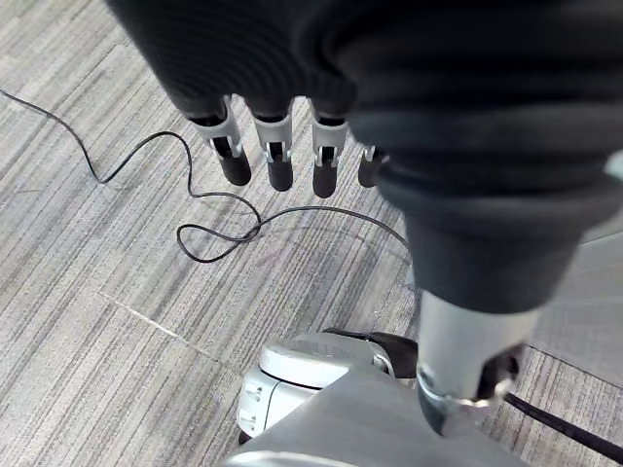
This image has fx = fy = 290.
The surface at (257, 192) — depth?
About 22.6 in
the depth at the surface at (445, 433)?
About 4.7 in
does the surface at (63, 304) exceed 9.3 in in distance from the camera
Yes
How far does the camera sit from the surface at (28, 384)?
About 19.1 in
